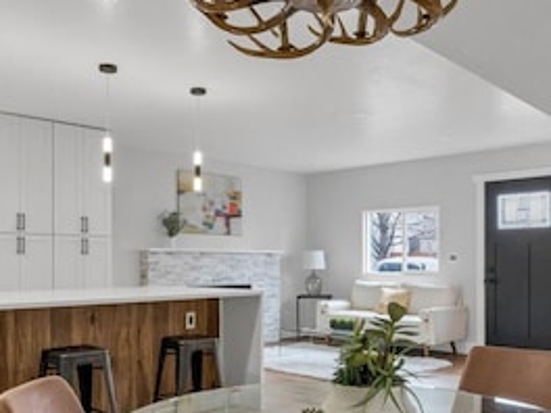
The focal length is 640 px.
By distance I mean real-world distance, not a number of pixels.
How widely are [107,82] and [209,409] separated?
331cm

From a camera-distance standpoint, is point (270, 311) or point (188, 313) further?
point (270, 311)

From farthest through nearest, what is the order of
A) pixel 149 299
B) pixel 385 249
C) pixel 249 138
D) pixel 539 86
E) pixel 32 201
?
pixel 385 249, pixel 249 138, pixel 32 201, pixel 149 299, pixel 539 86

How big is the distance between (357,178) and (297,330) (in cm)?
235

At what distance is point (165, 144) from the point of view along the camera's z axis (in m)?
7.49

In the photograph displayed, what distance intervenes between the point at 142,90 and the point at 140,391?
7.53ft

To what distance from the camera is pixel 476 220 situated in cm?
761

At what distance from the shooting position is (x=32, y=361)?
12.9ft

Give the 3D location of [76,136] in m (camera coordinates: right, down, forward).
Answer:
(-1.93, -0.65, 6.33)

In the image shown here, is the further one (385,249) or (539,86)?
(385,249)

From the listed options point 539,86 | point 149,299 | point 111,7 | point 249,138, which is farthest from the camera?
point 249,138

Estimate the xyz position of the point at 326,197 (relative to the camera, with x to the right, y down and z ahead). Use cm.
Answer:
(76, -11, 942)

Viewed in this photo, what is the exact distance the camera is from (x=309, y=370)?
646 cm

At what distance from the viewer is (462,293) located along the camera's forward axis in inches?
302

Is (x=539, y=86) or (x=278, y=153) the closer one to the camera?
(x=539, y=86)

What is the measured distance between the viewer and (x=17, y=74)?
4.63 metres

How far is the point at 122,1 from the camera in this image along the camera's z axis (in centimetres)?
336

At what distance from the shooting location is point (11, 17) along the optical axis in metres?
3.58

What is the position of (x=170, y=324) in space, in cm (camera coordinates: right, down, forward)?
(-78, 89, 468)

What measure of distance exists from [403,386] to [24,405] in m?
1.05

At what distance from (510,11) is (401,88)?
2.10m

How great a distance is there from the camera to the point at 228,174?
8.59 metres

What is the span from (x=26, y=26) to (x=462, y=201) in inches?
220
